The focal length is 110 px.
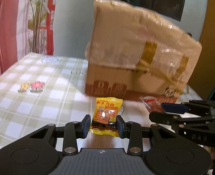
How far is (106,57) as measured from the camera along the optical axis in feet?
0.71

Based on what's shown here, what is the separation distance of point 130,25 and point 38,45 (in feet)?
1.97

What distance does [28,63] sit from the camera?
0.35 m

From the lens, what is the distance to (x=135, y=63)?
22.7 centimetres

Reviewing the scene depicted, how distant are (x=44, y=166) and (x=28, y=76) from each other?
340 mm

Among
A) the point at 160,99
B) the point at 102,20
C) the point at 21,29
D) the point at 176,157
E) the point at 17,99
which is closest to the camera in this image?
the point at 176,157

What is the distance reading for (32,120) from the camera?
178mm

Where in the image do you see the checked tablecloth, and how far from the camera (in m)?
[37, 102], 0.220 m

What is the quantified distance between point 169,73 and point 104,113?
194mm

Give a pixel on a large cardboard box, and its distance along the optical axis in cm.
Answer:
(134,62), 22.5 cm

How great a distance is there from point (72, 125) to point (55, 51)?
1.17 m

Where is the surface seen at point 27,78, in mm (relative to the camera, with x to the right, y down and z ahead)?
(-247, -28, 276)

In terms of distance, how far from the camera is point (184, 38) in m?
0.19

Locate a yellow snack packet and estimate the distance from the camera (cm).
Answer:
[106,114], 15.4 cm

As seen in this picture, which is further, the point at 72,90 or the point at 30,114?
the point at 72,90

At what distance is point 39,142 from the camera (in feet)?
0.19

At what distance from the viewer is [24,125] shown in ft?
0.53

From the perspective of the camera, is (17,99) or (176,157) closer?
(176,157)

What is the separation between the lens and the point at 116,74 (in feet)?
0.80

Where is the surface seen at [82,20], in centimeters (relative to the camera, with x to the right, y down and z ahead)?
(-28.6, -77.4, 109.3)
